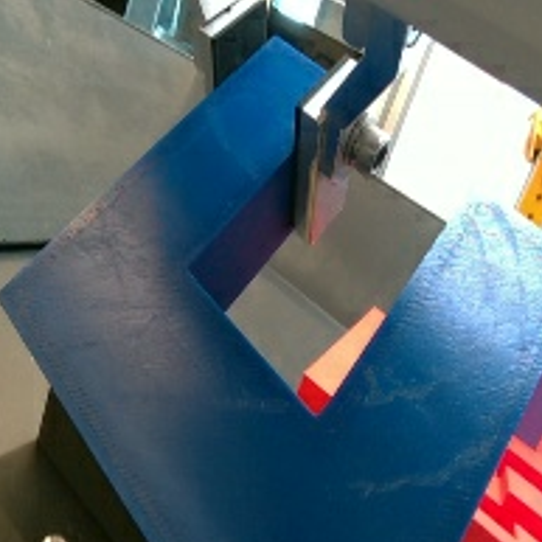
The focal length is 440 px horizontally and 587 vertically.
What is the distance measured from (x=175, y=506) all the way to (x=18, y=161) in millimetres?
334

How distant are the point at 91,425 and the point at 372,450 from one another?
5.7cm

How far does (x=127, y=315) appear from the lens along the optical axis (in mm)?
99

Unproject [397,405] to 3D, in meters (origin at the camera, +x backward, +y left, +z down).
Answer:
(-0.090, -0.026, 0.021)

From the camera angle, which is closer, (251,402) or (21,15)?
(251,402)

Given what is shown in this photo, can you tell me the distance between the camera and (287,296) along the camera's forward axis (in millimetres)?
556

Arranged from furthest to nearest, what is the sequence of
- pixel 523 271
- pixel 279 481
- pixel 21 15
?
pixel 21 15
pixel 523 271
pixel 279 481

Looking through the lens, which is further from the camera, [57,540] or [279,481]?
[57,540]

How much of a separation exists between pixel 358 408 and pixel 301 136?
2.13 inches

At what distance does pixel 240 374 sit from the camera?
0.305 feet

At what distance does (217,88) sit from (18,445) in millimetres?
166

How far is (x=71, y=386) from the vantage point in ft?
0.300

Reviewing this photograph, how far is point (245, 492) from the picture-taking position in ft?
0.271

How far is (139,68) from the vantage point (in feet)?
1.699

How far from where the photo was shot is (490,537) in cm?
24.2

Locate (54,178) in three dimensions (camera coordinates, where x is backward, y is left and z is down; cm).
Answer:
(-37.1, 18.8, -6.1)

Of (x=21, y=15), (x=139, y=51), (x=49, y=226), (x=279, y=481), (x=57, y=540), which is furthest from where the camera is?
(x=139, y=51)

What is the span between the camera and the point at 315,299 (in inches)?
23.02

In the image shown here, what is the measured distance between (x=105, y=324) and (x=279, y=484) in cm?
4.7

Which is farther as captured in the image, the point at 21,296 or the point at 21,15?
the point at 21,15

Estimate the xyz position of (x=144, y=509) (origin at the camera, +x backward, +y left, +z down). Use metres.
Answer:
(-0.082, 0.024, 0.034)

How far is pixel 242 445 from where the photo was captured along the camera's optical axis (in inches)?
3.41
